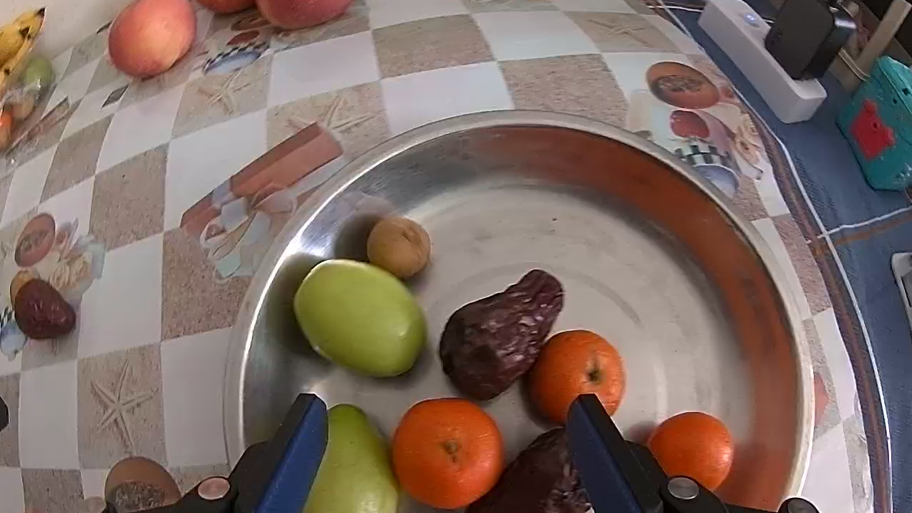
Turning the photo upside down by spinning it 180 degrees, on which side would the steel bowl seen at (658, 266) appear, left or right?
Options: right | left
left

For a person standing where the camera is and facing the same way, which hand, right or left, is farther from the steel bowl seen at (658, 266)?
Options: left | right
left

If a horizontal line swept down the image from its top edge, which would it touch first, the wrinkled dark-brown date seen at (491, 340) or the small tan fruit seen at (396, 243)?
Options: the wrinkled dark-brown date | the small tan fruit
the small tan fruit

